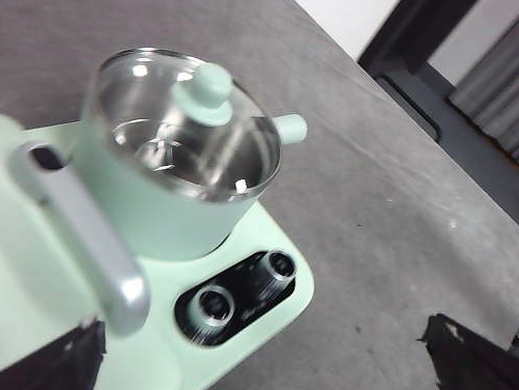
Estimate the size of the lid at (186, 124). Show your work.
Actual size ~ 15.3 cm
Endpoints: (91, 93), (279, 155)
Apparent size = sqrt((279 - 91)**2 + (155 - 93)**2) = 198 px
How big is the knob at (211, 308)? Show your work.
Actual size ~ 3.8 cm
Endpoints: (194, 326), (228, 291)
Apparent size = sqrt((228 - 194)**2 + (326 - 291)**2) = 49 px
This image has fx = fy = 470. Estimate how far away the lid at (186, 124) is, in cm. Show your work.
Depth = focal length * actual size / apparent size = 470 * 15.3 / 198 = 36.3 cm
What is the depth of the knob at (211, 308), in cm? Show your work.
Depth = focal length * actual size / apparent size = 470 * 3.8 / 49 = 36.4 cm
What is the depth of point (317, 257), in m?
0.56
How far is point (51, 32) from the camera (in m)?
0.58
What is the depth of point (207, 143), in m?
0.37
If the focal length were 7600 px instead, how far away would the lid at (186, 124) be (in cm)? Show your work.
Depth = focal length * actual size / apparent size = 7600 * 15.3 / 198 = 587.3 cm
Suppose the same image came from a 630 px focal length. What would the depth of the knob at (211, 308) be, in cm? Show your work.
Depth = focal length * actual size / apparent size = 630 * 3.8 / 49 = 48.9 cm
